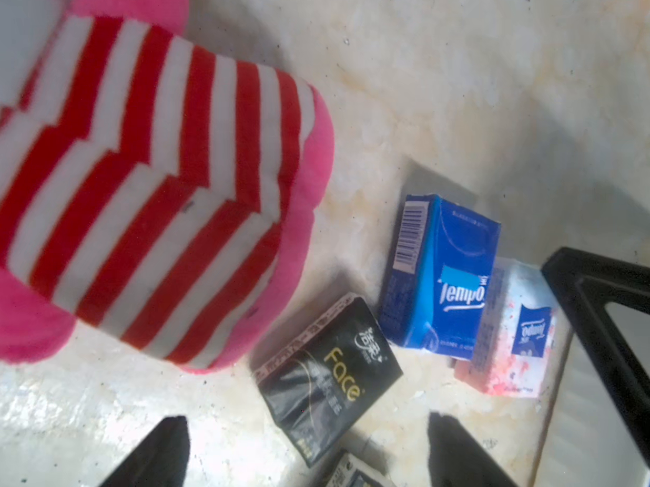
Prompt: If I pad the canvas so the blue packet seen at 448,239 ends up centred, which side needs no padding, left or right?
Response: left

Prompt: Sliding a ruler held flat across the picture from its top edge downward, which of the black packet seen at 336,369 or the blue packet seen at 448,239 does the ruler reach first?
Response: the blue packet

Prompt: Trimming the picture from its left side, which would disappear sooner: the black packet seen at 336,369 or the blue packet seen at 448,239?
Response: the black packet

